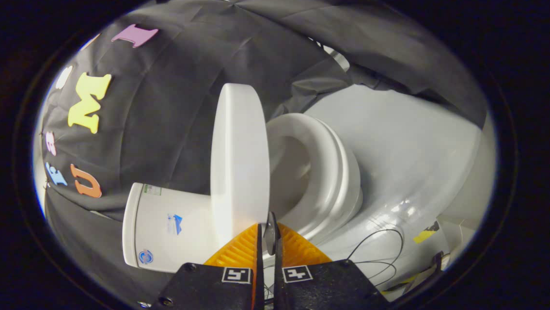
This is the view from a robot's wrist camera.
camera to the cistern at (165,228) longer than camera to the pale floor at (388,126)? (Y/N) N
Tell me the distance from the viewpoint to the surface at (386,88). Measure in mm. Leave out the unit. 592
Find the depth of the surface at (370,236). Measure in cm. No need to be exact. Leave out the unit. 42
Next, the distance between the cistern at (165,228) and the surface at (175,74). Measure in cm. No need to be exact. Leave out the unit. 82
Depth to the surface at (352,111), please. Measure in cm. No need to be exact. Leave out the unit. 73
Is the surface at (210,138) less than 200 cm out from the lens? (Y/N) Y
